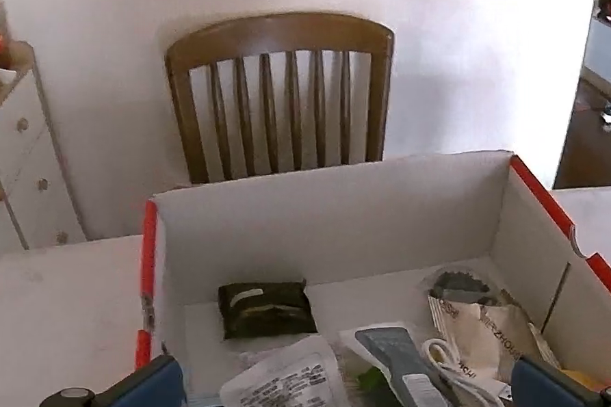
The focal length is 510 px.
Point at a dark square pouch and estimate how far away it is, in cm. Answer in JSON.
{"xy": [265, 308], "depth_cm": 35.4}
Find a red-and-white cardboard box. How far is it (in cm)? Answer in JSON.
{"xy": [542, 232], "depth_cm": 35.0}
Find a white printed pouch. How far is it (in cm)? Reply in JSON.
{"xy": [288, 401], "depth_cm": 26.9}
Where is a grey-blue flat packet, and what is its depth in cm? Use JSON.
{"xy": [408, 373], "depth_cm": 27.2}
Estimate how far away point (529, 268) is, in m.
0.374
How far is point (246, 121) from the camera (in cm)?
103.6
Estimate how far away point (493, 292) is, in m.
0.365
